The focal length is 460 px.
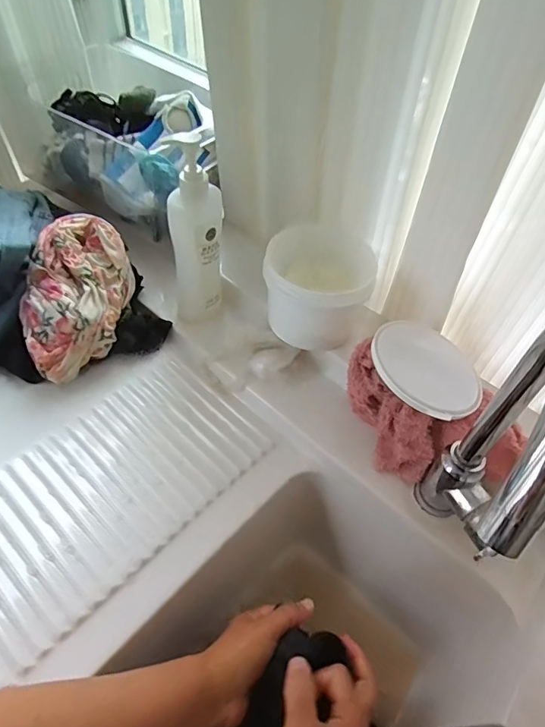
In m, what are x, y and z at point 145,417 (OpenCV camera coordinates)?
(-0.149, 0.064, 0.545)

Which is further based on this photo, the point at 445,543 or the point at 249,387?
the point at 249,387

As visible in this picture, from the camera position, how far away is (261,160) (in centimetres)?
57.8

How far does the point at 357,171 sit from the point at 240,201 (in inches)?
8.70

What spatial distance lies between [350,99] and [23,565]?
0.53 m

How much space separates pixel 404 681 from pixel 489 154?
0.54m

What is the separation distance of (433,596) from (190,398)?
1.142ft

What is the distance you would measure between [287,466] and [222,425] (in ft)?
0.31

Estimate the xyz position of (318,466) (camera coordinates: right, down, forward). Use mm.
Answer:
(52, 117, 526)

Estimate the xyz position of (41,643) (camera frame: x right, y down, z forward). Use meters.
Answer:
(-0.193, 0.234, 0.388)

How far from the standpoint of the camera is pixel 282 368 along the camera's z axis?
542mm

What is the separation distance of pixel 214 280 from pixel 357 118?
244 millimetres

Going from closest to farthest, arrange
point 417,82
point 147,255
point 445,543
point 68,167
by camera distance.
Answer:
point 417,82
point 445,543
point 68,167
point 147,255

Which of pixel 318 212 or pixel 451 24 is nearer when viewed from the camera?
pixel 451 24

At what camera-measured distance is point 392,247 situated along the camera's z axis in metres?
0.52

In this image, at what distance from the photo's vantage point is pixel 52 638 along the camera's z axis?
1.283 ft

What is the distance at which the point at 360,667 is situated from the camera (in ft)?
1.34

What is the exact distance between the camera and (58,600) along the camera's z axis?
0.41 metres

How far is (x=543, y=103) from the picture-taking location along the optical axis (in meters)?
0.40

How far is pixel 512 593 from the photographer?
436mm

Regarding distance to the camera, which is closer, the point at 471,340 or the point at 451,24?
the point at 451,24

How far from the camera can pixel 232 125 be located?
0.57 metres

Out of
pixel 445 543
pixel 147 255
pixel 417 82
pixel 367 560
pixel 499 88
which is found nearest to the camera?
pixel 499 88
